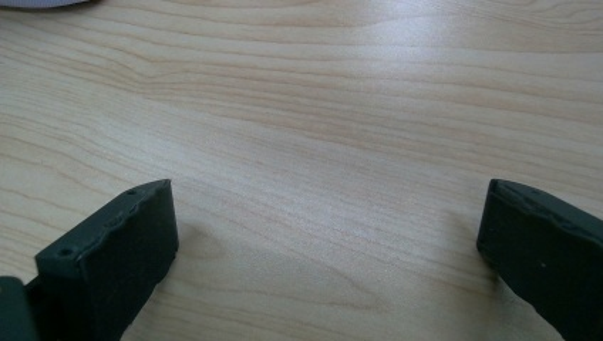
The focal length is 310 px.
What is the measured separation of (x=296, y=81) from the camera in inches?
4.99

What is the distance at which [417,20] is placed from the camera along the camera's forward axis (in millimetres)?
144

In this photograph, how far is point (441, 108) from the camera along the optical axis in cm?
12.1

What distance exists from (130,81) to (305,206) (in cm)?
9.0

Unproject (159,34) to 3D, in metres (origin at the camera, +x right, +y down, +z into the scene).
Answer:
(-0.064, -0.062, 0.140)

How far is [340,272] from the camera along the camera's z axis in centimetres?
9.3

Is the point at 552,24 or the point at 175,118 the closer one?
the point at 175,118

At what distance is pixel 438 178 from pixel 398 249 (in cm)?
3.0

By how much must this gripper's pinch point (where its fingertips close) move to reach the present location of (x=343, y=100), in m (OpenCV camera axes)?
(0.008, -0.034, 0.010)

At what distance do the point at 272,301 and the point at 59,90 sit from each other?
0.12 metres

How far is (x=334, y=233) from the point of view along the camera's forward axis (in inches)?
3.87

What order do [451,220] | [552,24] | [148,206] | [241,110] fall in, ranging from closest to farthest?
[148,206] → [451,220] → [241,110] → [552,24]

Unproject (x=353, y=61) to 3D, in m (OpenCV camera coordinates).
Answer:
(0.022, -0.046, 0.132)

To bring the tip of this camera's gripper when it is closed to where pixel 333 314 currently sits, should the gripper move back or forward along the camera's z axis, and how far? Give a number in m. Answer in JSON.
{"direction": "back", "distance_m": 0.025}

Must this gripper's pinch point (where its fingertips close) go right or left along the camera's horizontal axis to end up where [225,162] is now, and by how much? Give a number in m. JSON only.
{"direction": "left", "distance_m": 0.036}

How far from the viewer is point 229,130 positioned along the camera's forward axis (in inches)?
4.58

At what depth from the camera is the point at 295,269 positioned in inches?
3.68

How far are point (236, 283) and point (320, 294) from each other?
0.03m

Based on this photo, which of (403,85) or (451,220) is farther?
(403,85)

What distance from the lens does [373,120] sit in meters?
0.12

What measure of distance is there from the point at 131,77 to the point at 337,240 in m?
0.11

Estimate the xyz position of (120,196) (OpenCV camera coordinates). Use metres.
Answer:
(-0.043, 0.006, 0.072)

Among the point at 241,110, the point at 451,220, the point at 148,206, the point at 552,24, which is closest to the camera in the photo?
the point at 148,206

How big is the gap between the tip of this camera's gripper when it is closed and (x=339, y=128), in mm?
23

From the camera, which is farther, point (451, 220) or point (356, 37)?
point (356, 37)

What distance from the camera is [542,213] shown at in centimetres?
6.5

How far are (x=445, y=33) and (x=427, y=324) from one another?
0.12 m
